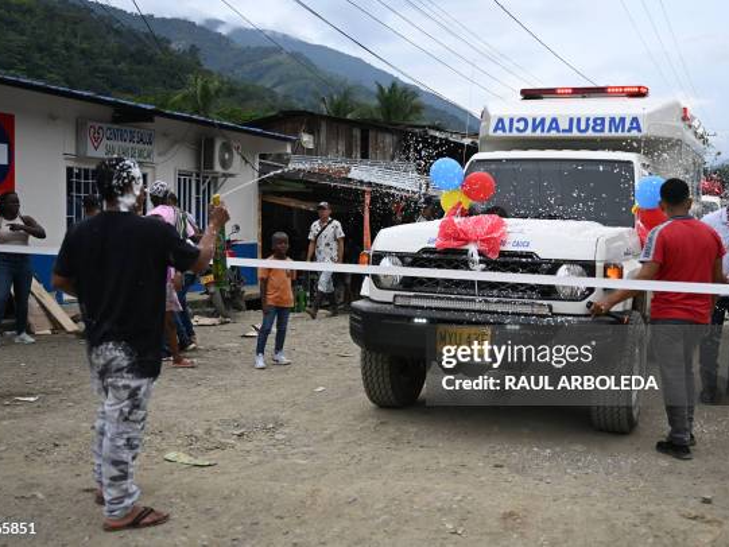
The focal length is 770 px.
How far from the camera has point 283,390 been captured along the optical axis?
720cm

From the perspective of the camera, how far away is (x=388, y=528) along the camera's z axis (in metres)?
3.88

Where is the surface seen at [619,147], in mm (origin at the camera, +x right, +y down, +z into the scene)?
(2727, -1350, 8273)

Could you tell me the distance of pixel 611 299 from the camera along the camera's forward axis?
5.11 meters

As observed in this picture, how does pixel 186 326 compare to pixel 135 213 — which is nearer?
pixel 135 213

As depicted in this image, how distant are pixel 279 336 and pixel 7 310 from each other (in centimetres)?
400

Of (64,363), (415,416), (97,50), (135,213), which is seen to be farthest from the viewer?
(97,50)

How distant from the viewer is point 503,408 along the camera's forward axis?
647 centimetres

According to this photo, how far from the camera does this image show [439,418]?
6.16 meters

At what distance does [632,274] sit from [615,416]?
1111 millimetres

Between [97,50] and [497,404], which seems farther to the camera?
[97,50]

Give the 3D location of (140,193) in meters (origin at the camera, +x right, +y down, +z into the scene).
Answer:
(-1.18, -0.42, 4.04)

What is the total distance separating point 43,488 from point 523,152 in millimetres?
4898

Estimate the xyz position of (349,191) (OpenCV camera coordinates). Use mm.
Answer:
(-329, -1806, 17013)

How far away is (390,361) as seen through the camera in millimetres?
6098

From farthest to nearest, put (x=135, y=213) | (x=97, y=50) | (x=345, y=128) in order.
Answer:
(x=97, y=50)
(x=345, y=128)
(x=135, y=213)

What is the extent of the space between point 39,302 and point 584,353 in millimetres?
7359

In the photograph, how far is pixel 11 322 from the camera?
979cm

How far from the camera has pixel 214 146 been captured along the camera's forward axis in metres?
14.4

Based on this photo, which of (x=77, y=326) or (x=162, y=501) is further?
(x=77, y=326)

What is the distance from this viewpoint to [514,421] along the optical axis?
6.11 metres

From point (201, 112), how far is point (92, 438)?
37.0 meters

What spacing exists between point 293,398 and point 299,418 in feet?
2.33
